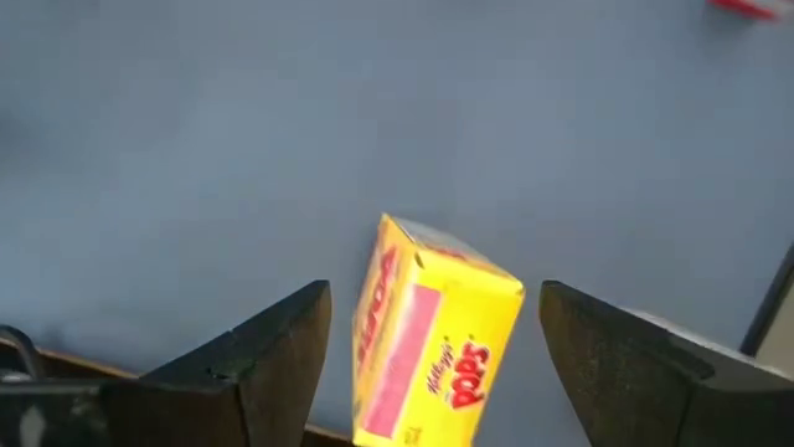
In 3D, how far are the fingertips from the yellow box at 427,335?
about 2.2 centimetres

